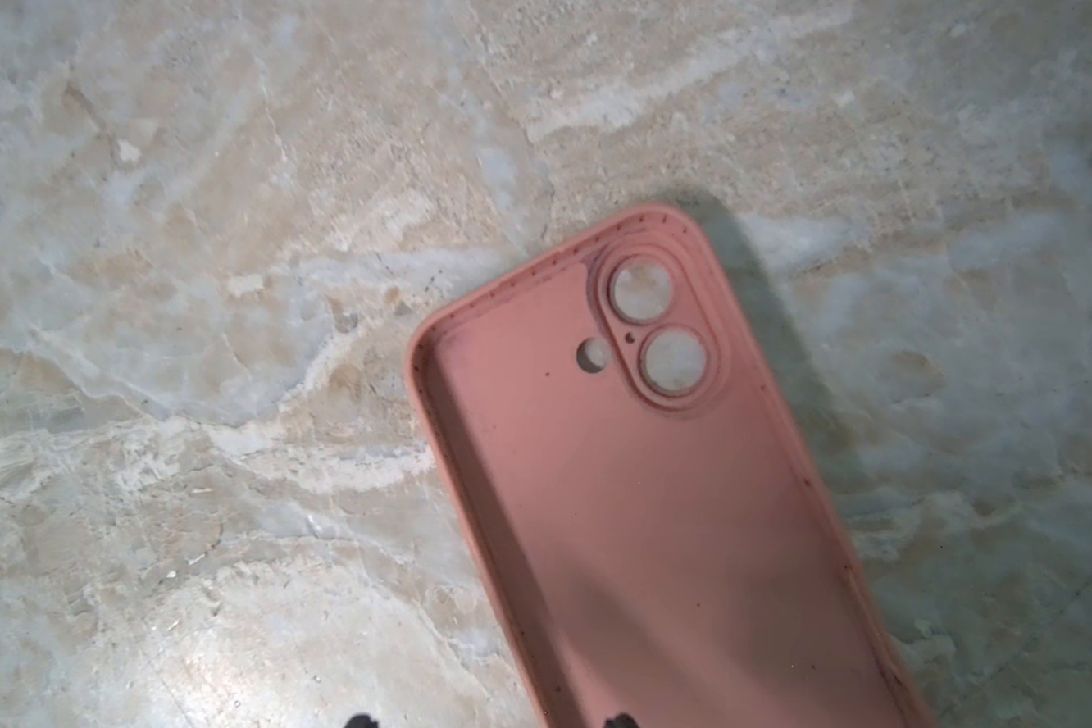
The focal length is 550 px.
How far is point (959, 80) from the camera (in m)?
0.125
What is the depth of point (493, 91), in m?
0.143
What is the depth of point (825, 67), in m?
0.130
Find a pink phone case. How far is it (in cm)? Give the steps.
Pixel: (657, 536)
Edges: (529, 687), (848, 539)
Size in pixels = sqrt((848 - 529)**2 + (687 - 539)**2) = 352 px
Actual size ~ 7.7 cm
Distance = focal length * actual size / size in pixels = 550 * 7.7 / 352 = 12.0 cm
